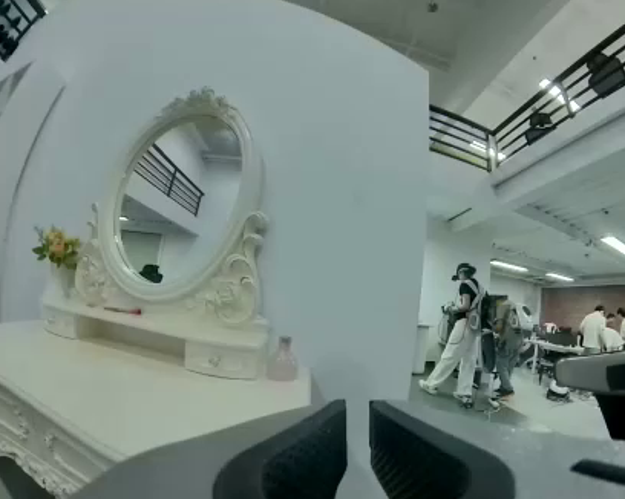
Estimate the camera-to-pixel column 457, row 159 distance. From the lens, pixel column 457, row 159 is about 102.1in away.
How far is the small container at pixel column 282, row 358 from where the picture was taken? The camera sees the small container at pixel column 282, row 358 at a depth of 19.9in.
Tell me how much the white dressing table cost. I can't tell the dressing table's price from the photo.
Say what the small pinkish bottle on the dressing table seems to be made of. It seems to be made of translucent glass or plastic.
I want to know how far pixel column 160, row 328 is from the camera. Pixel column 160, row 328 sits 19.7in from the camera.
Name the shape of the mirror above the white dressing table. Oval.
